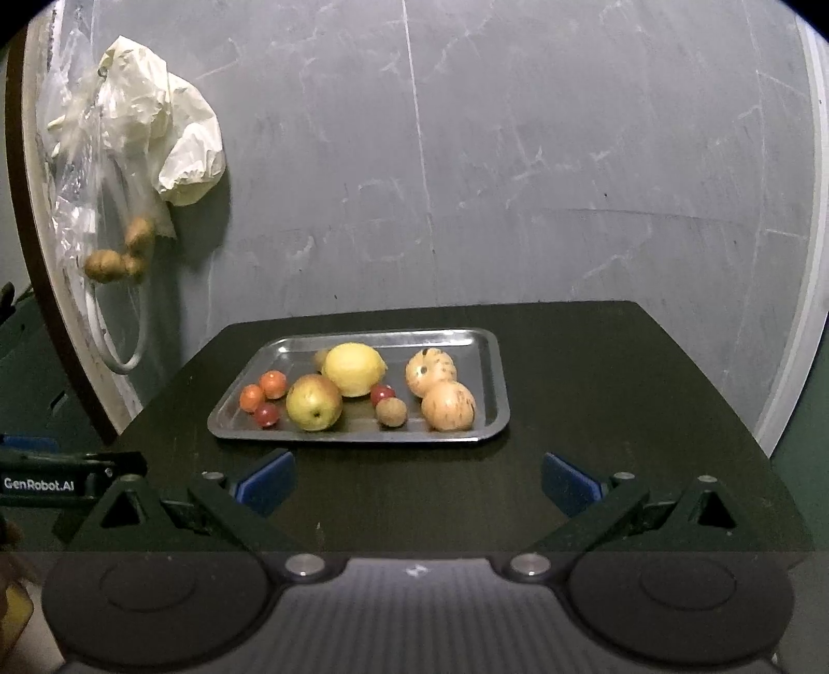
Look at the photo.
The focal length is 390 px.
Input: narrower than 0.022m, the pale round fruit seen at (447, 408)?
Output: nope
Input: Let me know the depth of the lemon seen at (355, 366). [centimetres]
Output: 38.4cm
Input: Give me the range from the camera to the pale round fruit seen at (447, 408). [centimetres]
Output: 36.2cm
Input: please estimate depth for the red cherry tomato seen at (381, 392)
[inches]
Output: 15.1in
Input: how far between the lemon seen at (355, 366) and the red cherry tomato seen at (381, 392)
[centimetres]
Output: 3.6cm
